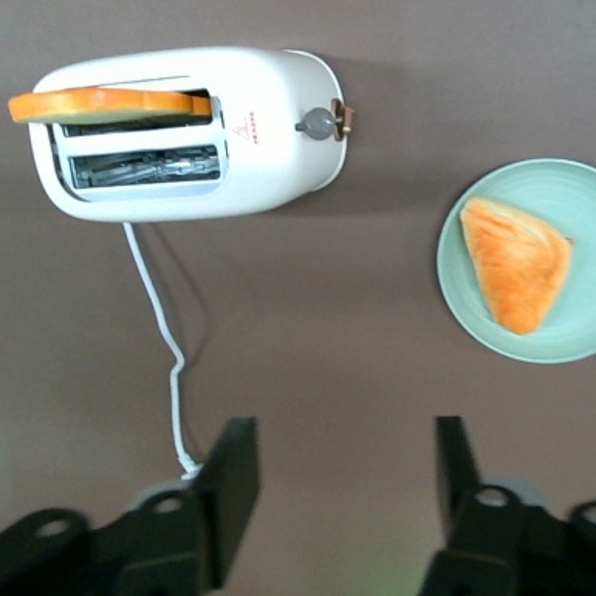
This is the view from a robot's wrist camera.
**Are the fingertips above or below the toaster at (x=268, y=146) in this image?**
Below.

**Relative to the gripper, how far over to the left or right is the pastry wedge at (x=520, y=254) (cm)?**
12.6 cm to the right.

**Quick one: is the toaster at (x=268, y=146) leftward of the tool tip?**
Yes.

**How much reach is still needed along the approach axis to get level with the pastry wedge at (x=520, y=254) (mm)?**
About 377 mm.

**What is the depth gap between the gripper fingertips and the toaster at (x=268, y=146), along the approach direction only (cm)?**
About 29.1 cm.

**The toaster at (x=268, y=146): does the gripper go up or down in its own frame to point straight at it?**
Up.

